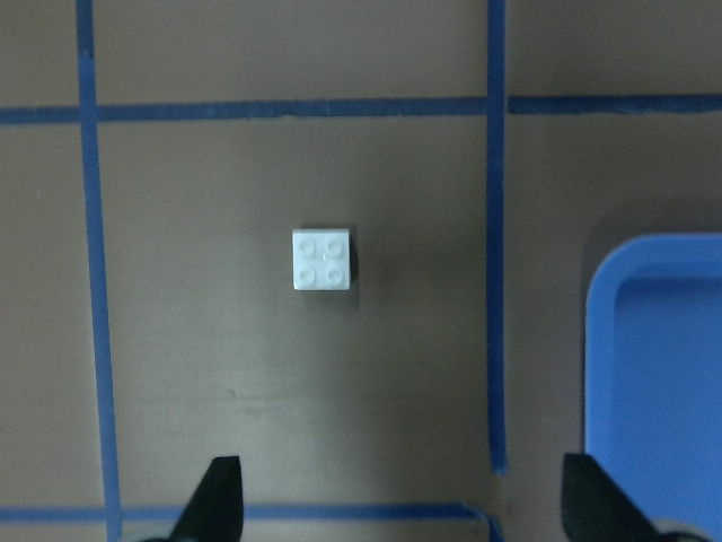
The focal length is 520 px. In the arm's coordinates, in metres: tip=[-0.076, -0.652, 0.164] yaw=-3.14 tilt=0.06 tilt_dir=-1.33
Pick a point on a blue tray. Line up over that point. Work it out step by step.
Blue tray: pixel (652, 424)
Spot straight below the gripper: (390, 352)
Error right in the image: about 0.157 m
Error up in the image: about -0.045 m
Image right, in the arm's axes = (cos(yaw), sin(yaw)) = (cos(-3.14), sin(-3.14)) = (-1.000, -0.002)
Image up, in the arm's axes = (-sin(yaw), cos(yaw)) = (0.002, -1.000)
Move = error right * image right + error up * image up = 0.157 * (-1.000, -0.002) + (-0.045) * (0.002, -1.000) = (-0.157, 0.045) m
New position = tip + move = (-0.076, -0.652) + (-0.157, 0.045) = (-0.233, -0.607) m
Length of the move = sqrt((-0.157)^2 + 0.045^2) = 0.163 m
Lined up before moving (within 0.02 m)? 0.163 >= 0.02, so no
